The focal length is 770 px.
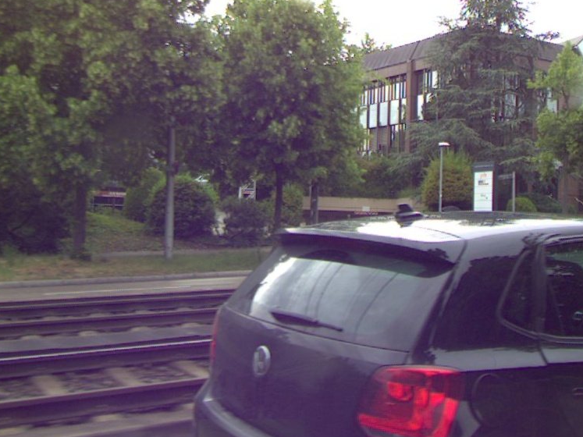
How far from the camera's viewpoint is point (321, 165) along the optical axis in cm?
2192

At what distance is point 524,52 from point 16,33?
34.3 meters

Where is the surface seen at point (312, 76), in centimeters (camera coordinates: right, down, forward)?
(56, -375, 2110)

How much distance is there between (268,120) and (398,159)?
30.2m

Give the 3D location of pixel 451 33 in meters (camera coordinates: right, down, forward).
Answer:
(9.52, -10.65, 46.37)

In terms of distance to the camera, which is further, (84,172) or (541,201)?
(541,201)

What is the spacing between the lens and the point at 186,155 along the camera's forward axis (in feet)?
76.4

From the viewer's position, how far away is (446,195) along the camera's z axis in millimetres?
39496

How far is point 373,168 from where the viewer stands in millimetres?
50090

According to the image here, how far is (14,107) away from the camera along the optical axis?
58.7 feet

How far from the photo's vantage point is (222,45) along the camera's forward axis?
23.2 metres

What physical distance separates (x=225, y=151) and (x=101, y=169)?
3.72 metres

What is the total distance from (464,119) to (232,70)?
25.4 meters

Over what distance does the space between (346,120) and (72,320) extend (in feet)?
50.2

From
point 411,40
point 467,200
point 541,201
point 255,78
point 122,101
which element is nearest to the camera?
point 122,101

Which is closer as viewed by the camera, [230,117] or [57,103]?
[57,103]

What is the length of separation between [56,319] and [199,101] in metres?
11.0

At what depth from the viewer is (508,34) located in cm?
4244

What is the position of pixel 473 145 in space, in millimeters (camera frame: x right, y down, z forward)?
(11095, -4299, 47739)

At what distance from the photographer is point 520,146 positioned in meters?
41.8

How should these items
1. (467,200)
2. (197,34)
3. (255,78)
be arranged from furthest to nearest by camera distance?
(467,200) → (255,78) → (197,34)

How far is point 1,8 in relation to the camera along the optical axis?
60.9 ft

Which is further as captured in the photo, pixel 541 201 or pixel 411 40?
pixel 411 40
